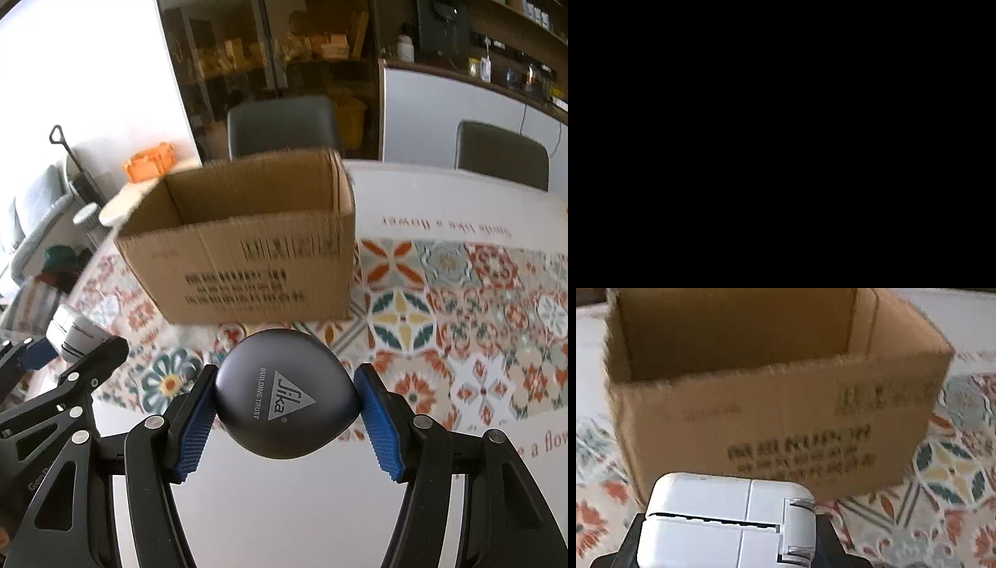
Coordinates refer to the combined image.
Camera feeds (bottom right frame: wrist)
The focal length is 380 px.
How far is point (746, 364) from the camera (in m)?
0.370
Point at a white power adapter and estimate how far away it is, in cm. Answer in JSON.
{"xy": [726, 541], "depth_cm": 8.6}
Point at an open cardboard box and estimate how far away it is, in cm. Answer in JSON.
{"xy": [771, 402], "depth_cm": 21.8}
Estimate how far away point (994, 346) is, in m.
0.525
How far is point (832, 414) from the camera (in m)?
0.236
